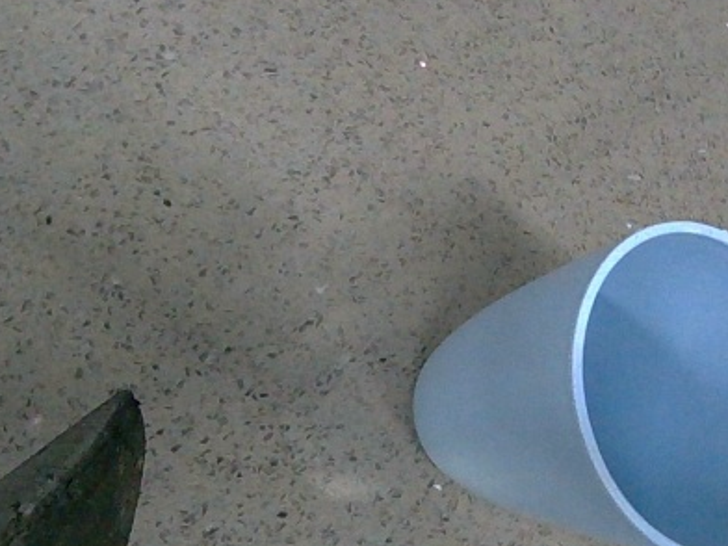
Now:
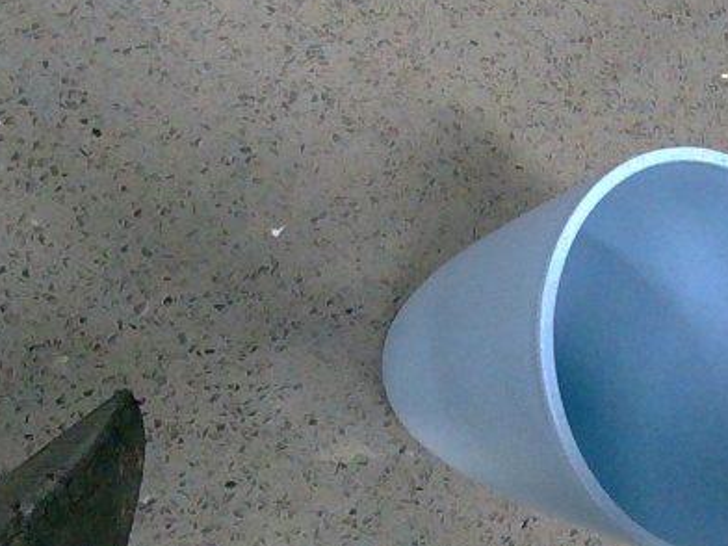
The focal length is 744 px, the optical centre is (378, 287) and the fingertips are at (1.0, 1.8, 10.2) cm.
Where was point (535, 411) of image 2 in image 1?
[567, 435]
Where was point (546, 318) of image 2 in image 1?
[577, 359]
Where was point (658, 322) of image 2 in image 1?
[657, 367]
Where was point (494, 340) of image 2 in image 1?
[529, 378]
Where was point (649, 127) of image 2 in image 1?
[637, 196]
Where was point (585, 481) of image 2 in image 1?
[612, 496]
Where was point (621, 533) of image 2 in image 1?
[640, 541]
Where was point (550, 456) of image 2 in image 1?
[581, 476]
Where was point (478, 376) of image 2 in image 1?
[514, 411]
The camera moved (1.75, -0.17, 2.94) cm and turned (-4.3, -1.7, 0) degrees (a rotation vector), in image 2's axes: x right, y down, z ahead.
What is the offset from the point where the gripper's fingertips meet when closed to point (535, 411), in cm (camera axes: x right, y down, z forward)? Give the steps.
Match in image 1: (567, 435)
Lens distortion: small
With the camera's turn undone = (567, 435) rotated by (4.3, 1.7, 0) degrees = (588, 379)
Parallax in x = 588 − 535 = 53 px
Pixels from centre = 588 − 378 = 210 px
Depth = (focal length × move right − pixels from centre × move ahead) / parallax = (744 × 1.75 − 210 × 2.94) / 53 = (1302 − 617.4) / 53 = 684.6 / 53 = 12.9 cm
Right of the camera = (x − centre x) × depth / focal length = (535 − 378) × 12.9 / 744 = 2.7 cm
Down from the camera = (y − centre y) × depth / focal length = (411 − 287) × 12.9 / 744 = 2.2 cm
Offset = (right, down, depth) − fingertips = (2.7, 2.2, 12.9) − (1.0, 1.8, 10.2) = (1.7, 0.4, 2.7) cm
Between the fingers? no
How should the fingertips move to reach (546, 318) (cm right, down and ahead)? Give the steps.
Match in image 1: (577, 359)
Lens distortion: small
With the camera's turn undone = (577, 359) rotated by (4.3, 1.7, 0) degrees = (600, 303)
Parallax in x = 600 − 546 = 54 px
Pixels from centre = 600 − 378 = 222 px
Depth = (focal length × move right − pixels from centre × move ahead) / parallax = (744 × 1.75 − 222 × 2.94) / 54 = (1302 − 652.68) / 54 = 649.32 / 54 = 12.0 cm
Right of the camera = (x − centre x) × depth / focal length = (546 − 378) × 12.0 / 744 = 2.7 cm
Down from the camera = (y − centre y) × depth / focal length = (318 − 287) × 12.0 / 744 = 0.5 cm
Offset = (right, down, depth) − fingertips = (2.7, 0.5, 12.0) − (1.0, 1.8, 10.2) = (1.7, -1.3, 1.8) cm
Between the fingers? no
